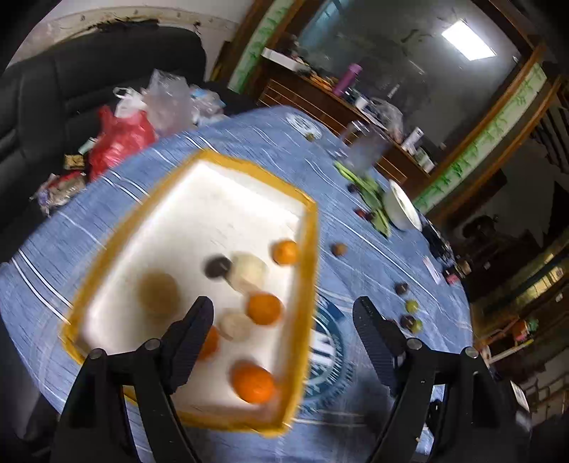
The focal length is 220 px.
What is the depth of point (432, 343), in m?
0.336
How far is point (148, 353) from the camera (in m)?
0.063
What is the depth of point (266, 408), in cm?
15.6
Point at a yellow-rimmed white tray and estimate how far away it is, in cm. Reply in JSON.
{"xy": [216, 204], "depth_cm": 27.3}
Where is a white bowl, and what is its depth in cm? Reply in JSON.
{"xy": [402, 213], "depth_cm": 46.3}
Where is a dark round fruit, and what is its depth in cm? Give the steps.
Pixel: (218, 266)
Opposite edges: (204, 269), (231, 264)
Size in the image = √((231 − 204)² + (269 − 264)²) = 27 px
Physical size ≈ 2.8 cm
Distance from the camera = focal length × physical size ÷ size in the image = 220 × 2.8 ÷ 27 = 22.8 cm
